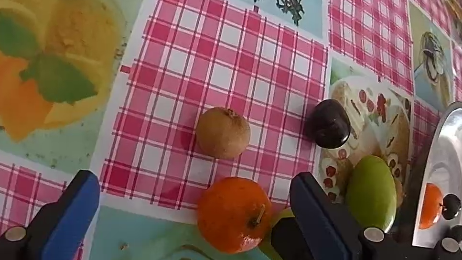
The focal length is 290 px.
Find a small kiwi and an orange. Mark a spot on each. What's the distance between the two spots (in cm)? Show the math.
Small kiwi: pixel (223, 133), depth ≈ 13.5 cm
Orange: pixel (234, 209), depth ≈ 12.2 cm
Gap across the image ≈ 3.3 cm
Depth gap = 13.5 − 12.2 = 1.3 cm
Total distance = √(gap across the image² + depth gap²) = √(3.3² + 1.3²) = 3.5 cm
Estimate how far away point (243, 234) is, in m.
0.121
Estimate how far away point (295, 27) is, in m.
0.188
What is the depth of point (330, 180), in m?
0.175
